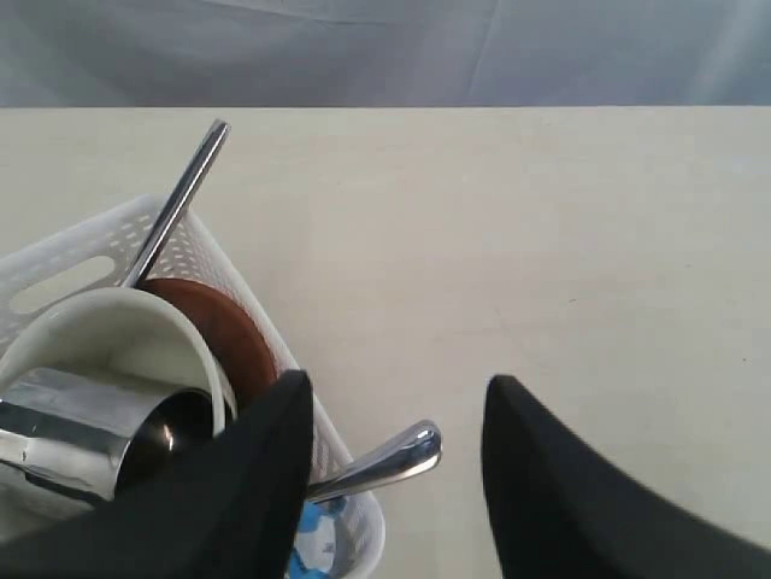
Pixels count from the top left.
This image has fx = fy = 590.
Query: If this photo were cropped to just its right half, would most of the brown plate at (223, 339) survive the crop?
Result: no
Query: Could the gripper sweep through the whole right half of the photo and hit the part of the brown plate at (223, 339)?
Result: no
